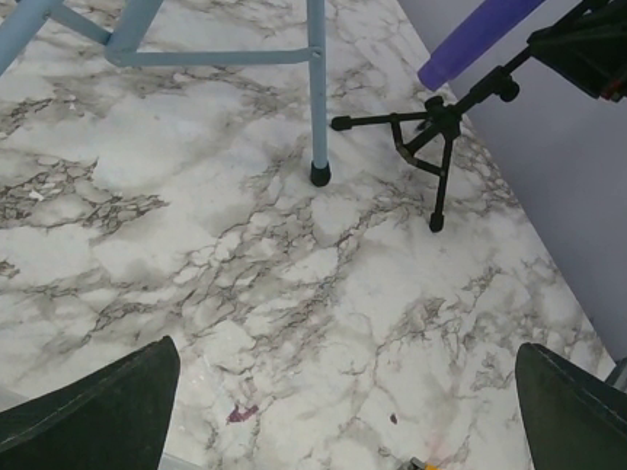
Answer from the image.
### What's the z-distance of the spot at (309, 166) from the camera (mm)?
578 mm.

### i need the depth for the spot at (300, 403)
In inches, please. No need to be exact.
17 in.

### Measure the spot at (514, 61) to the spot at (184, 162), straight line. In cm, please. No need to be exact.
35 cm.

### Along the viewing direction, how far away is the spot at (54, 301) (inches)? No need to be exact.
14 in.

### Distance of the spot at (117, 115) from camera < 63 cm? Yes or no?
Yes.

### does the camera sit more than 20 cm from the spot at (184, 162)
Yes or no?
Yes.

